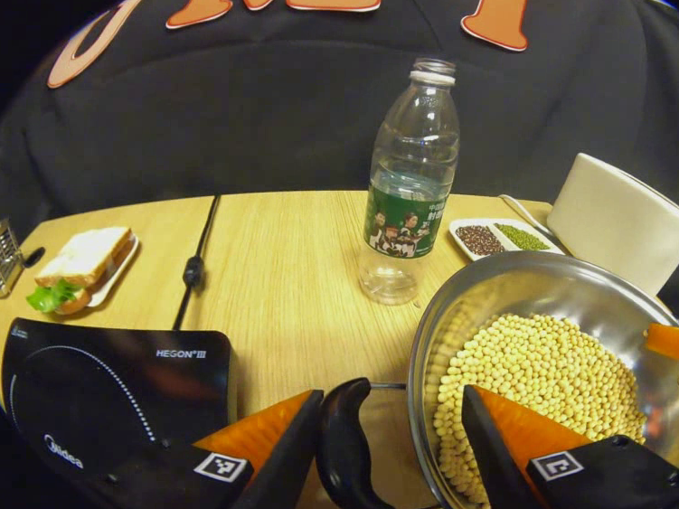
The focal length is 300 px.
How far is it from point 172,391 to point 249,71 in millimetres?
421

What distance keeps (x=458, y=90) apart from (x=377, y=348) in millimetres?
416

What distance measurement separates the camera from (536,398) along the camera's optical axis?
14.8 cm

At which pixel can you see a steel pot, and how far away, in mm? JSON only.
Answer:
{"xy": [604, 300], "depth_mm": 176}

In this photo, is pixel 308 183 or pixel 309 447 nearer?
pixel 309 447

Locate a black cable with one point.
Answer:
(195, 262)

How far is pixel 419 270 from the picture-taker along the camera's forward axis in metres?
0.241

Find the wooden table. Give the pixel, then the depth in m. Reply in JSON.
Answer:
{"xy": [289, 273], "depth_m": 0.289}

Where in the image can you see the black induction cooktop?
(116, 382)

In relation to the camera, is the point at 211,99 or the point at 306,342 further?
the point at 211,99

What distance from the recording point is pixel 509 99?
34.5 cm

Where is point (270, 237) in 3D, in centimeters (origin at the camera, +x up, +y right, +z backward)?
(2.3, -8.3, -34.0)

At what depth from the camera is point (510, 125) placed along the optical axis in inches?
14.98

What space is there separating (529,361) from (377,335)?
128mm

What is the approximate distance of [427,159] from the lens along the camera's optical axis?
175mm

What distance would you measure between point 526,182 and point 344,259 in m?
0.442

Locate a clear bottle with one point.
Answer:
(411,183)

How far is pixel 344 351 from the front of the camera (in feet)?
0.705

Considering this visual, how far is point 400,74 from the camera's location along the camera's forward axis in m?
0.334

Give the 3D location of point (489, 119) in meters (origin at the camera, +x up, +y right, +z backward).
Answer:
(0.256, 0.233, -0.378)

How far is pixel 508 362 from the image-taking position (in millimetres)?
176

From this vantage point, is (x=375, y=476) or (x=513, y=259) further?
(x=513, y=259)

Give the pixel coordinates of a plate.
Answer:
(116, 278)
